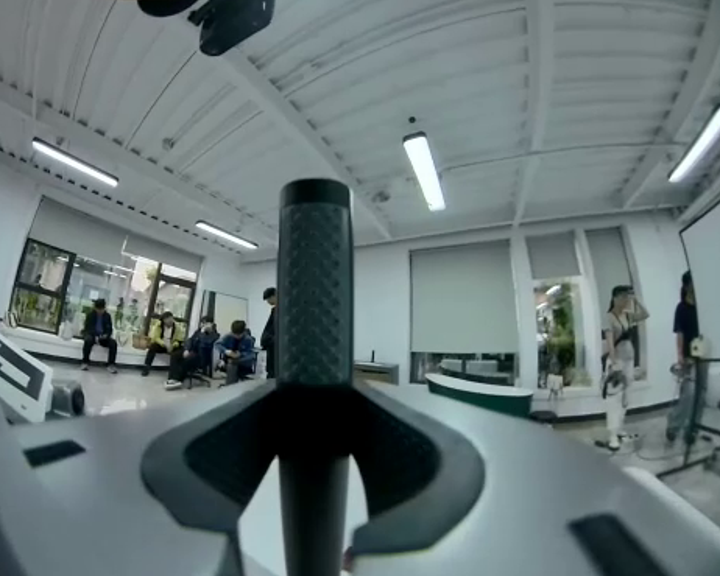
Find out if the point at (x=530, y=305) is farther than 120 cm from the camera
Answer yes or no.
yes

